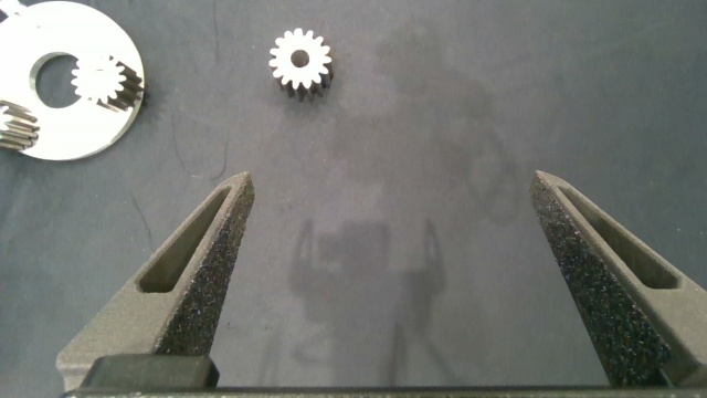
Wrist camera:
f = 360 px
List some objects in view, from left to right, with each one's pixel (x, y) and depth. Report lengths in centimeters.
1. silver metal gear: [19, 128], 28.8 cm
2. round metal plate: [44, 31], 30.5 cm
3. silver metal gear: [106, 82], 27.7 cm
4. silver metal gear: [301, 63], 30.1 cm

